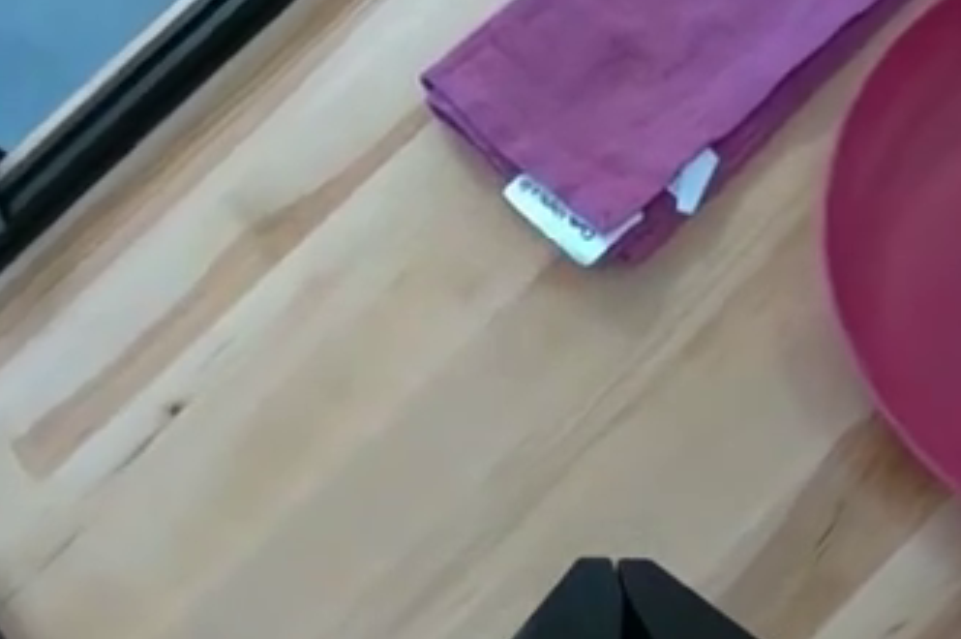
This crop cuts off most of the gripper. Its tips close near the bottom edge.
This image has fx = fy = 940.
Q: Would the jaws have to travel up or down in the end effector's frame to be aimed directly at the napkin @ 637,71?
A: up
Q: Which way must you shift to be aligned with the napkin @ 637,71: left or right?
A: right
